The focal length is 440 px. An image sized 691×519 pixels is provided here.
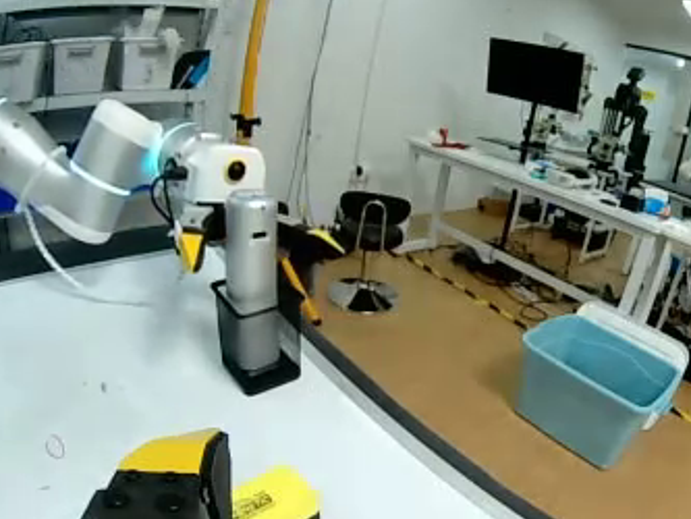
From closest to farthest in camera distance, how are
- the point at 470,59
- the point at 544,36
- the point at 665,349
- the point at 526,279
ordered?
the point at 665,349 → the point at 526,279 → the point at 470,59 → the point at 544,36

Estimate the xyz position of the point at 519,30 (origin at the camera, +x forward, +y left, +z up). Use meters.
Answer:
(3.358, -1.460, 2.112)

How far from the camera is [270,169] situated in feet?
8.90

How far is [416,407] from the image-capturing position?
1.56m

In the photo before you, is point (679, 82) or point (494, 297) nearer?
point (494, 297)

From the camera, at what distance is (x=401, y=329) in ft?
6.75

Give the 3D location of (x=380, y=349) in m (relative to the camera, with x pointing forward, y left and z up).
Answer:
(1.900, -0.146, -0.395)

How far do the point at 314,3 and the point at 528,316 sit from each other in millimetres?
2274

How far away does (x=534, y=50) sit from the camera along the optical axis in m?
2.10

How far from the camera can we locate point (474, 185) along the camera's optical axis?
3.90 metres

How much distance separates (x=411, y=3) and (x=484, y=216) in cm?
203.1

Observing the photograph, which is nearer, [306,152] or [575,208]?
[575,208]

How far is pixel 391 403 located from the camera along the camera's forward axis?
17.61 inches

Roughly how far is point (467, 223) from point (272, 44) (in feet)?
7.13

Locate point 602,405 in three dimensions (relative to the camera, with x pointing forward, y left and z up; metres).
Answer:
(1.144, -0.778, -0.476)

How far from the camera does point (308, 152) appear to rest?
281.5 cm

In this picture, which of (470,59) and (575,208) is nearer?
(575,208)

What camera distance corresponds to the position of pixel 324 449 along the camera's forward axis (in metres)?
0.38

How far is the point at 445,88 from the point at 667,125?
3.35 m

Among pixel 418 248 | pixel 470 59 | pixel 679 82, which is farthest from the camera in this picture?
pixel 679 82

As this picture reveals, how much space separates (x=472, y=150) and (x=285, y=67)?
125.7 cm

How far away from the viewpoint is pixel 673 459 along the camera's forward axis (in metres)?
1.17

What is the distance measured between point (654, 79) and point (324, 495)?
5983 mm
